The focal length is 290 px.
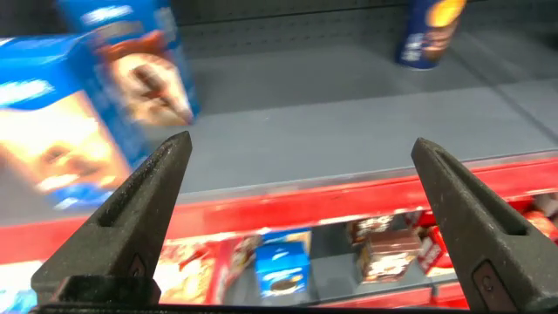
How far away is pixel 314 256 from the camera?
2.093 ft

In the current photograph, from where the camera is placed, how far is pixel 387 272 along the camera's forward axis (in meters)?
0.57

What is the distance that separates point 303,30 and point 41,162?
1.290 feet

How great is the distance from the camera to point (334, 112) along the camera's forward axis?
1.153 feet

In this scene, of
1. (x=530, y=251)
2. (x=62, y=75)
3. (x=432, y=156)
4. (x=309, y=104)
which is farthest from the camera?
(x=309, y=104)

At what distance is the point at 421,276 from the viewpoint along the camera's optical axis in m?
0.61

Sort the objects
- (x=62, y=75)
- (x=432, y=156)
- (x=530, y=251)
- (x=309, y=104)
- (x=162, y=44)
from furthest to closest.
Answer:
(x=309, y=104), (x=162, y=44), (x=62, y=75), (x=432, y=156), (x=530, y=251)

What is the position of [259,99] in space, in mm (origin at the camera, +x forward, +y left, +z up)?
(372, 23, 82)

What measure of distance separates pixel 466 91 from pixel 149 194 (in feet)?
1.38

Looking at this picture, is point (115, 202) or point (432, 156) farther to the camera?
point (432, 156)

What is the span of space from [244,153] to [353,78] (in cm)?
19.7

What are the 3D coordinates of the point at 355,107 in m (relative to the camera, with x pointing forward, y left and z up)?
(0.357, -0.097, 0.069)

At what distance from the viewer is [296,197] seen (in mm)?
286

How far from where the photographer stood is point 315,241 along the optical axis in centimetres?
66.1

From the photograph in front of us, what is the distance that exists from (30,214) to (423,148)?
13.18 inches

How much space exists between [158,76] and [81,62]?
0.388ft

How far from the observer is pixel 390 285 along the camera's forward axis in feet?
1.97

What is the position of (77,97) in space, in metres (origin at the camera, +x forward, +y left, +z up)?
(0.185, 0.130, 0.043)

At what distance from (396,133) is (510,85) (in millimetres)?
196

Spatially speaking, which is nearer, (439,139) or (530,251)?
(530,251)

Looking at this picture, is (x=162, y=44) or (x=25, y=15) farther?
(x=25, y=15)

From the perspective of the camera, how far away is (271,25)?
451 millimetres

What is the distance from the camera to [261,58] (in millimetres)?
439
